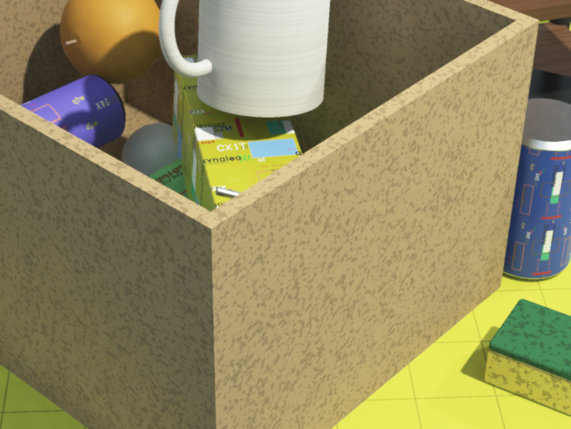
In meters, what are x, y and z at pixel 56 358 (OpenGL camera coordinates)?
(-0.146, -0.091, -0.826)

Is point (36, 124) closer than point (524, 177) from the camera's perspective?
Yes

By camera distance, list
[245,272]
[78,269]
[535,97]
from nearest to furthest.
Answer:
[245,272]
[78,269]
[535,97]

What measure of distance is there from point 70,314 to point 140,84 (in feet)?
1.27

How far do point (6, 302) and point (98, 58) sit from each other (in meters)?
0.23

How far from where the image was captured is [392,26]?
0.90m

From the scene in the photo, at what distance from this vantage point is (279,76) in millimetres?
841

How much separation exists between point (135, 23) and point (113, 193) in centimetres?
31.1

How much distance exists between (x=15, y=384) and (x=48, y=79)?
11.86 inches

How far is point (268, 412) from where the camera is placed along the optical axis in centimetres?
76.9

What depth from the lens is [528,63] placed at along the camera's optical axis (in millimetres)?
844

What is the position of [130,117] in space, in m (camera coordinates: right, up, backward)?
(-0.135, 0.084, -1.136)

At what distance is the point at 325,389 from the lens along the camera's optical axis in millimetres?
812

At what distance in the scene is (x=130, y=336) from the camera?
29.52 inches

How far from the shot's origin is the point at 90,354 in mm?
792

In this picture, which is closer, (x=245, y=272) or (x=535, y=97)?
(x=245, y=272)

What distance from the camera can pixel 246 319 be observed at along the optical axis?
70.8 centimetres
